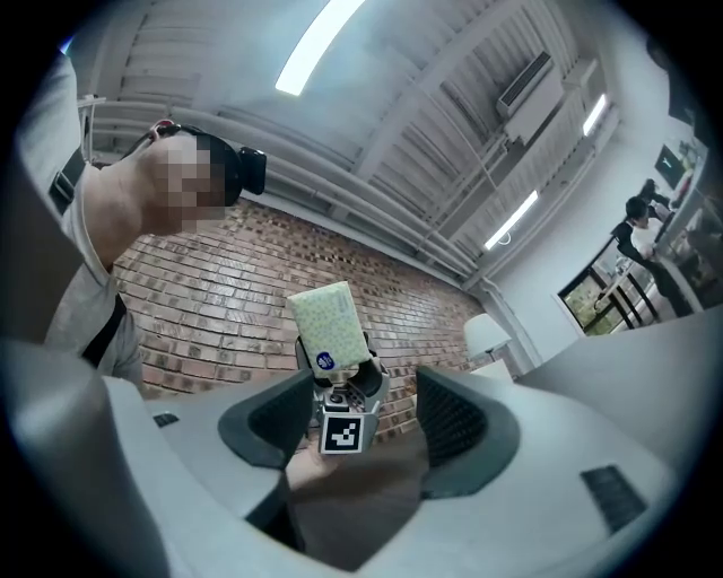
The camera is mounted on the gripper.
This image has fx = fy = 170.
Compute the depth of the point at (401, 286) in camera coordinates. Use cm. 148.2 cm
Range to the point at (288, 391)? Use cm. 6.9 cm
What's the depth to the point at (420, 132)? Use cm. 122.4 cm
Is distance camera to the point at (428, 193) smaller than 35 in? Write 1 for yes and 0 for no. 0
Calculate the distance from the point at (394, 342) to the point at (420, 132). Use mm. 1829 mm
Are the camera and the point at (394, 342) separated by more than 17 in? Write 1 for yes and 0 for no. 1
